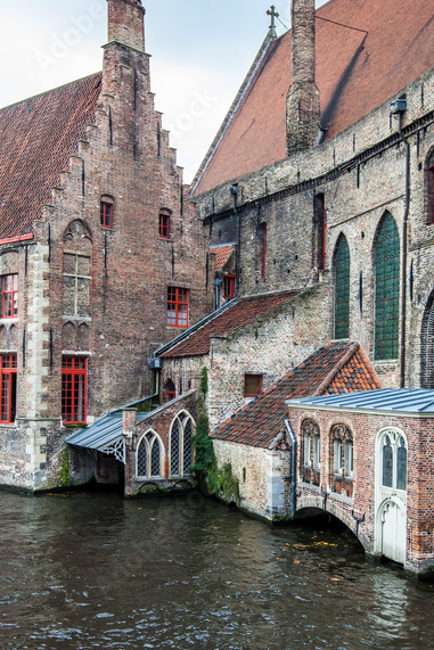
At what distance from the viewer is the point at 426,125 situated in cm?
1629

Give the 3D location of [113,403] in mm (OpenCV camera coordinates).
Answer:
(-3136, 2388, 22070)

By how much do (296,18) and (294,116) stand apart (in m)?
2.71

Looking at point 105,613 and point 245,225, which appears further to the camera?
point 245,225

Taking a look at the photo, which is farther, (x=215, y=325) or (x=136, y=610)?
(x=215, y=325)

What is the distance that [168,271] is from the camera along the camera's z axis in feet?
78.7

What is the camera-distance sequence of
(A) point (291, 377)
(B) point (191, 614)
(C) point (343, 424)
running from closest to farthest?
(B) point (191, 614)
(C) point (343, 424)
(A) point (291, 377)

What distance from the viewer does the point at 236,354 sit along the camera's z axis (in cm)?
1937

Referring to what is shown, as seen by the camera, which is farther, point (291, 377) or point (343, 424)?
point (291, 377)

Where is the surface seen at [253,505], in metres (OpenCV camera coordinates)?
(0.83, 4.12, 16.41)

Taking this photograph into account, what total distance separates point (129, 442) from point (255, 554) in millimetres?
6846

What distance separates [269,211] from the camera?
23.8 m

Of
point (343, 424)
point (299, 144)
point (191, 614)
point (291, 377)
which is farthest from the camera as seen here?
point (299, 144)

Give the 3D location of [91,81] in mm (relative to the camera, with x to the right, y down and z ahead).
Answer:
(-3994, -7704, 24134)

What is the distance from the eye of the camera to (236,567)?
39.9 feet

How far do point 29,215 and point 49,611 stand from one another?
13968mm

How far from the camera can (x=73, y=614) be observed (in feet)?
32.7

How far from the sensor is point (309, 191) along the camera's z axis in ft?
71.7

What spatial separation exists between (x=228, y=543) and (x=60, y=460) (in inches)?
319

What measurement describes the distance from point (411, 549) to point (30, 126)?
1974 centimetres

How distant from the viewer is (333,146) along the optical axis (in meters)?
20.4

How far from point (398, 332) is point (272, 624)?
941 centimetres

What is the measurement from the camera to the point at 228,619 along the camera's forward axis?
9.62 meters
